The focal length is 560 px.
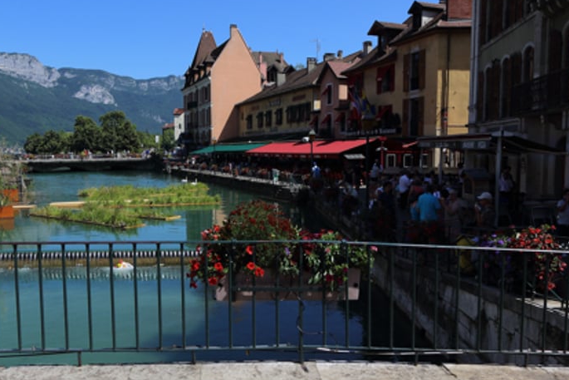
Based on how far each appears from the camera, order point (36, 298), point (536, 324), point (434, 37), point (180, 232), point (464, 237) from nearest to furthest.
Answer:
point (536, 324)
point (464, 237)
point (36, 298)
point (180, 232)
point (434, 37)

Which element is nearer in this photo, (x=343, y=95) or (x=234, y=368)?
(x=234, y=368)

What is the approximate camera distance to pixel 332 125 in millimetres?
44540

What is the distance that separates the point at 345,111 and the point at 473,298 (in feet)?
112

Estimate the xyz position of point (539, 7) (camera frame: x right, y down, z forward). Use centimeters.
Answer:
(736, -529, 1679)

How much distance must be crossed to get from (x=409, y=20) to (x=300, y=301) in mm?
33859

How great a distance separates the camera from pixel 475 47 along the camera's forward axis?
79.5 ft

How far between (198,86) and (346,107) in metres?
36.1

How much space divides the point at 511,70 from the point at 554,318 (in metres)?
14.6

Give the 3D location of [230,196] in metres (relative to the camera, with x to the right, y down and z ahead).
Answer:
(-3.90, 0.49, 39.64)

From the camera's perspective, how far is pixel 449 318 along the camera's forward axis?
10.7m

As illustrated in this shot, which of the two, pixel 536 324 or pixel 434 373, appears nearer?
pixel 434 373

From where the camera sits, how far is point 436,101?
31.5 meters

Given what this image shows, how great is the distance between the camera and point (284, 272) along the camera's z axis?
17.4 ft

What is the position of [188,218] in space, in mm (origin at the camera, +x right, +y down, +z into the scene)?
(-5106, 1507, 29332)

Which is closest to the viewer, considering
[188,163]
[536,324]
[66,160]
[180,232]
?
[536,324]

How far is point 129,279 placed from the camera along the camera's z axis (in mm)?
15421

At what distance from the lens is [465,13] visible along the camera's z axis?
3153 centimetres

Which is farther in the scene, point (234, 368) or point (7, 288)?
point (7, 288)

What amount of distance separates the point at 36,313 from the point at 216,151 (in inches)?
1729

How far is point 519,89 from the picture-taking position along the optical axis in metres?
18.0

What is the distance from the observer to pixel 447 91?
31189 mm

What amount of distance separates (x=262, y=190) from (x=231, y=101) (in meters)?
32.2
